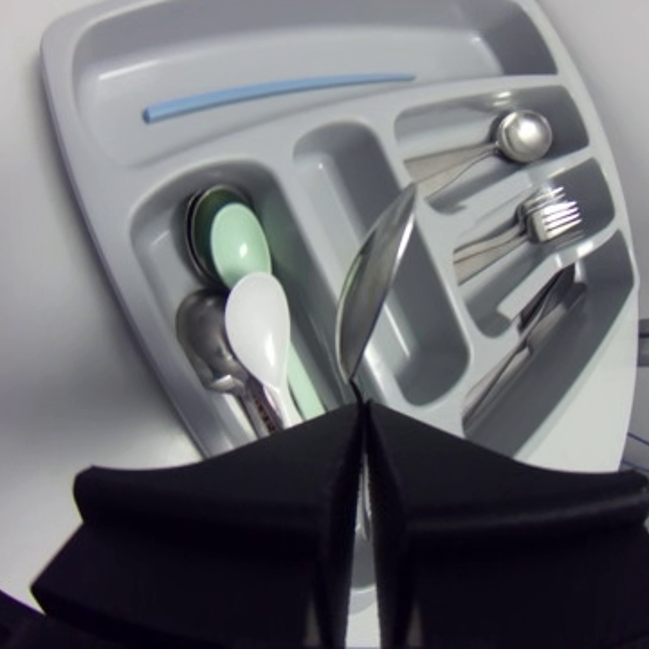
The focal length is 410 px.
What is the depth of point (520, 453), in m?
0.20
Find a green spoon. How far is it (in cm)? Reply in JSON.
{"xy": [238, 246], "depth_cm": 15.2}
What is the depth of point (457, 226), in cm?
18.8
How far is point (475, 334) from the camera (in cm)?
18.9
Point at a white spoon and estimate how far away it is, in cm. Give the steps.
Pixel: (255, 305)
Edge pixels: (235, 353), (287, 347)
Size in the image = √((287 − 235)² + (353 − 347)²) = 52 px
True size ≈ 2.0 cm
Distance = focal length × true size ÷ size in the image = 410 × 2.0 ÷ 52 = 15.8 cm
